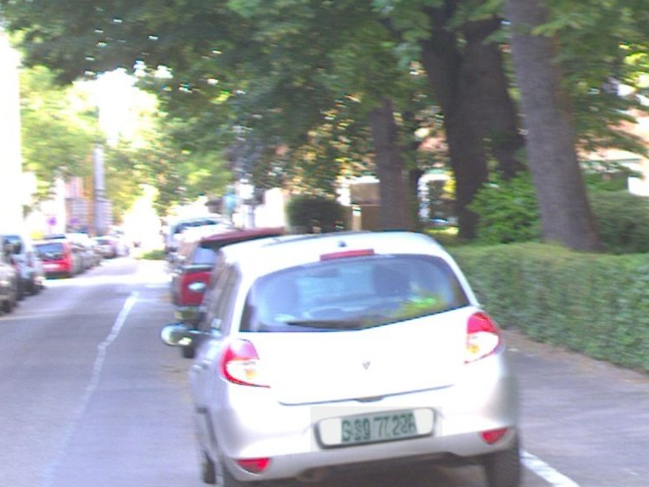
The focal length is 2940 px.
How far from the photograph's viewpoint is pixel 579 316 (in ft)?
100

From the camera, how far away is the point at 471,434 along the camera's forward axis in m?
15.7

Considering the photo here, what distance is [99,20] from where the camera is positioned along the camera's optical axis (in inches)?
2150

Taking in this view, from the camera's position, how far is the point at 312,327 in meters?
15.9

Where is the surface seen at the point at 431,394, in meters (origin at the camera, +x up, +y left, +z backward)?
(-0.80, -0.57, -15.67)

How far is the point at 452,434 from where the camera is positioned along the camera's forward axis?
15.6 metres

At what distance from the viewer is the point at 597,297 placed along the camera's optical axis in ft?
96.0

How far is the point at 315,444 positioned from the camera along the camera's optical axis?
1562cm

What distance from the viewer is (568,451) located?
18300mm

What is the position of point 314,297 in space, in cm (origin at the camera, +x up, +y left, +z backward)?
(-30, 6, -1603)

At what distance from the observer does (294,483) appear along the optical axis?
16236 millimetres
